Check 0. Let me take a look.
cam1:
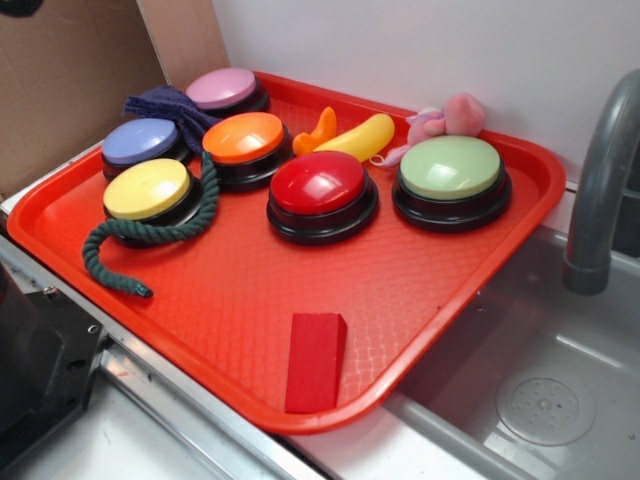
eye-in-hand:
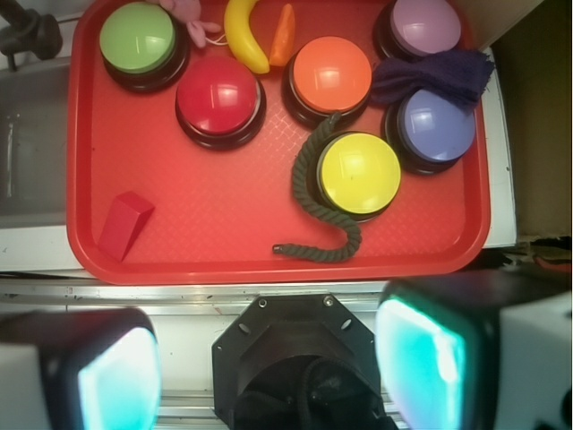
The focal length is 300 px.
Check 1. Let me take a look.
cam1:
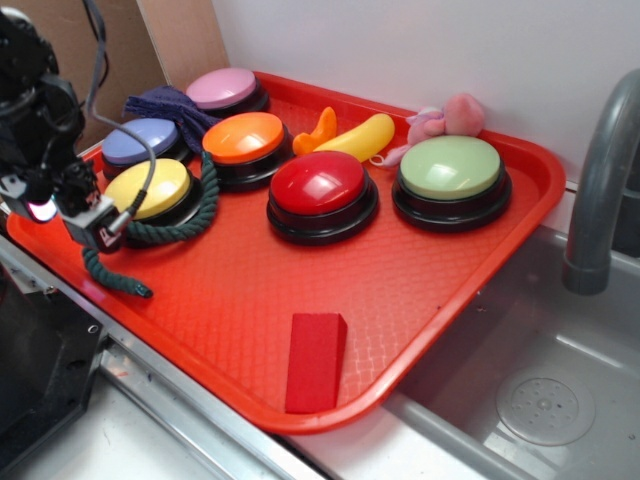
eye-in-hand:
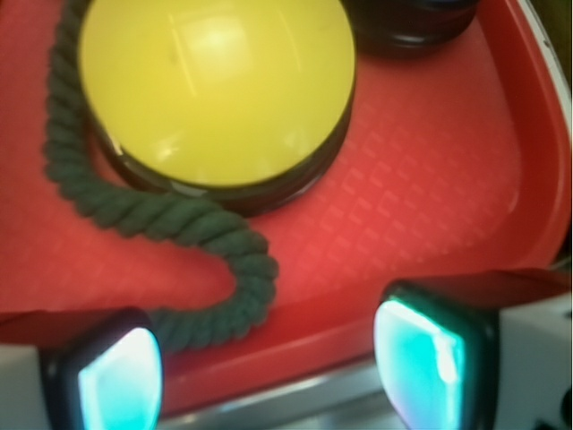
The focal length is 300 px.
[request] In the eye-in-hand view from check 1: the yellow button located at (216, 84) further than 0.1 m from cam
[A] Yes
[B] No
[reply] [B] No
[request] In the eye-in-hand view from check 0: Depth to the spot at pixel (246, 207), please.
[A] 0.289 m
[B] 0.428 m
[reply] [A] 0.289 m
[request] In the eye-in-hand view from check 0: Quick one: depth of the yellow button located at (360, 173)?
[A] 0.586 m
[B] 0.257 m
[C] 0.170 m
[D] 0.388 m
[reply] [B] 0.257 m
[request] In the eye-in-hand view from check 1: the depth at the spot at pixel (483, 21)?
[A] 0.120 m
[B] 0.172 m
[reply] [A] 0.120 m
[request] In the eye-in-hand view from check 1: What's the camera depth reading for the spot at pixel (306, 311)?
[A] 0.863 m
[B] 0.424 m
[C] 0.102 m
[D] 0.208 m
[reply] [C] 0.102 m
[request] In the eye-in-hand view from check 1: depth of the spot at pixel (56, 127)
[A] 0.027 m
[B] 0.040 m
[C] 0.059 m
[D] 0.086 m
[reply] [D] 0.086 m
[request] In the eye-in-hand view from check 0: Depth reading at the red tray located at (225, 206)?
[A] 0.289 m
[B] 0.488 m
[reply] [A] 0.289 m
